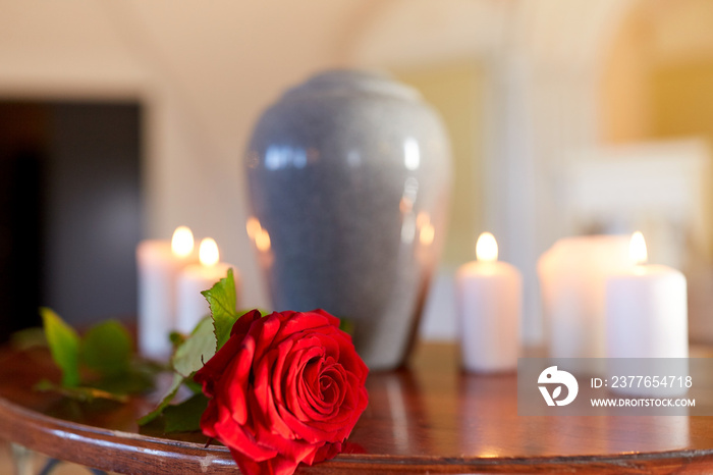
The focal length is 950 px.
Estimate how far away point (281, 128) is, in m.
0.807
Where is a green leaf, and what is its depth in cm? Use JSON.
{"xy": [79, 392], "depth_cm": 70.3}
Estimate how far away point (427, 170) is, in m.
0.816
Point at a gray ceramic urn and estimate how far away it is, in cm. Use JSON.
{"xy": [351, 205], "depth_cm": 79.6}
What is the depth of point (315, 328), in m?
0.590
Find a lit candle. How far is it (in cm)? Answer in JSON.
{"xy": [489, 310], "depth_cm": 81.8}
